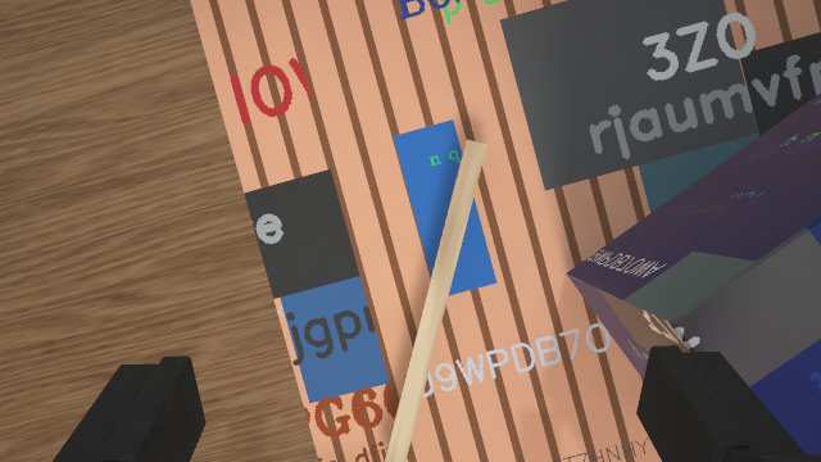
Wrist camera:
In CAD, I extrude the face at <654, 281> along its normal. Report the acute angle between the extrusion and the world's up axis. 90 deg.
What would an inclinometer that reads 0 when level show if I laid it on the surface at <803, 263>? 0 deg.
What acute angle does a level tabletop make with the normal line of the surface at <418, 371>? 90 deg.
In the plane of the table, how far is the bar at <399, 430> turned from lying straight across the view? 76 deg.
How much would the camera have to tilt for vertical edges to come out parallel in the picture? 87 deg.
